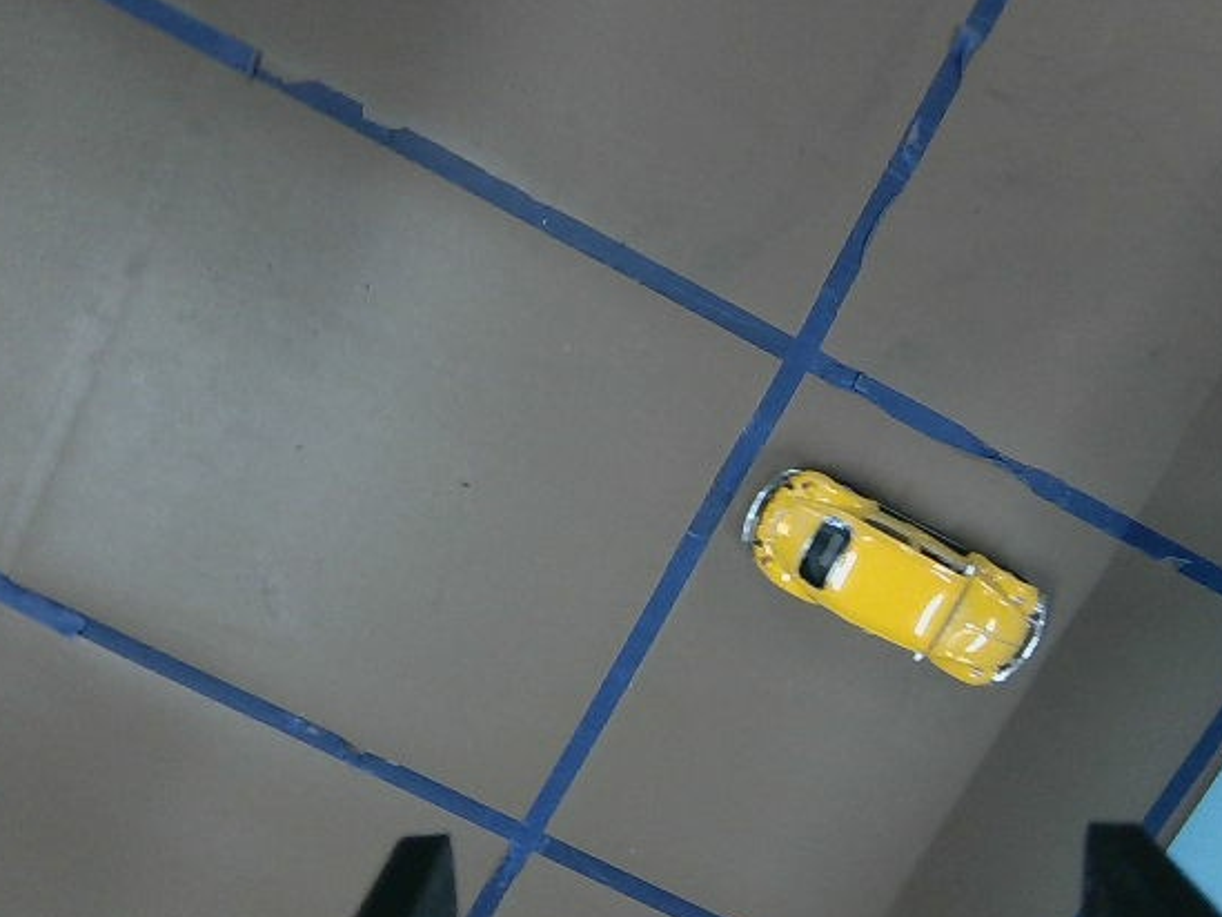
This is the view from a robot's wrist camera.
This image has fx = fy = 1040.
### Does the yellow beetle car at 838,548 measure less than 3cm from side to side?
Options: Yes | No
No

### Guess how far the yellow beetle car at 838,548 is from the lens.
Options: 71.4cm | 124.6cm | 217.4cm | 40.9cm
40.9cm

